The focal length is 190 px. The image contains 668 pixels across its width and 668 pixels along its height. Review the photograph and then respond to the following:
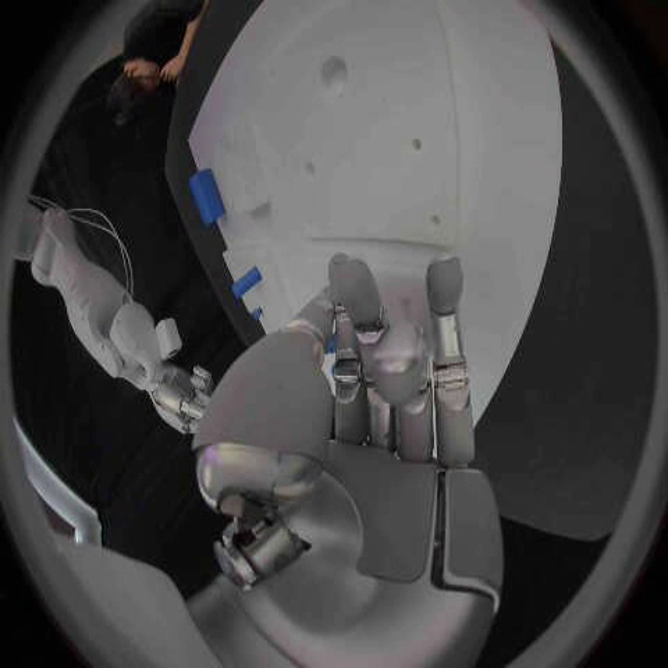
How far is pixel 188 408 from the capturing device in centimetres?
21.8

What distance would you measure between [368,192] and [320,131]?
4.3 centimetres

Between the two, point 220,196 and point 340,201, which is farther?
point 220,196

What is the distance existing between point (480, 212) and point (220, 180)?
0.259 metres

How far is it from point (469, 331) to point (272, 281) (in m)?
0.205

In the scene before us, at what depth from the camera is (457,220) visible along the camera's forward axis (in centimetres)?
7.9

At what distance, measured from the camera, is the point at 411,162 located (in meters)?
0.074

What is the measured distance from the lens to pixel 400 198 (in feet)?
0.288

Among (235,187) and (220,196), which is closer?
(235,187)

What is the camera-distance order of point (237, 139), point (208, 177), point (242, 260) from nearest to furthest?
1. point (237, 139)
2. point (208, 177)
3. point (242, 260)

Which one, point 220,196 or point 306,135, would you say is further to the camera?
point 220,196

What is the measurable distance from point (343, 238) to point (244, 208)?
0.314 feet

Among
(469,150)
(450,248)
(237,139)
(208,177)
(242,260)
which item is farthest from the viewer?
(242,260)

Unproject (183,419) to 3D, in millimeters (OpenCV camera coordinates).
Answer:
(-237, 104, 222)

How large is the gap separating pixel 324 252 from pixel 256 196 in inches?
3.00

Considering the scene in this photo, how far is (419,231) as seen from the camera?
91 mm

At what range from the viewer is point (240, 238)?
220mm

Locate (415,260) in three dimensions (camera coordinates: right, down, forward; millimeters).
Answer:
(46, -35, 105)

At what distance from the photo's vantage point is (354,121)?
0.250ft

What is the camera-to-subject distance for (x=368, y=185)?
0.094 meters

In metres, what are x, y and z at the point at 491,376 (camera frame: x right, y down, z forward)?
(0.112, 0.024, 0.111)

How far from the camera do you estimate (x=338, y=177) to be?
0.330 ft

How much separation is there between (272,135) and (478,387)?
0.220m
